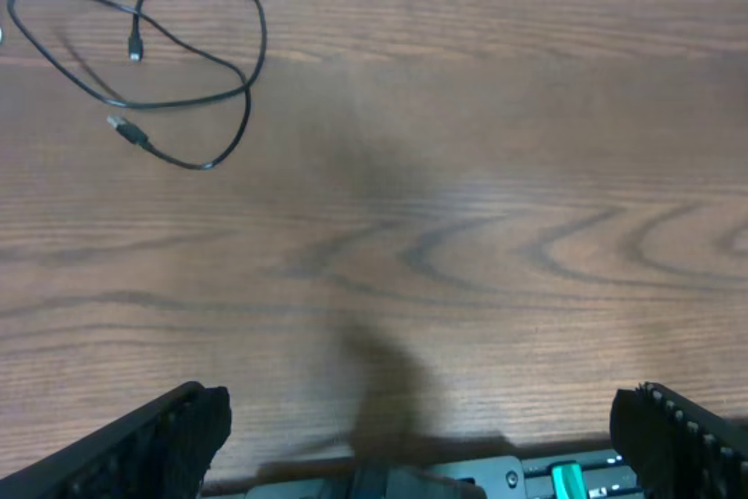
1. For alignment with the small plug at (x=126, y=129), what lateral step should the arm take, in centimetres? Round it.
28 cm left
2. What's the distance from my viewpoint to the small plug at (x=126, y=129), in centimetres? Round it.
41 cm
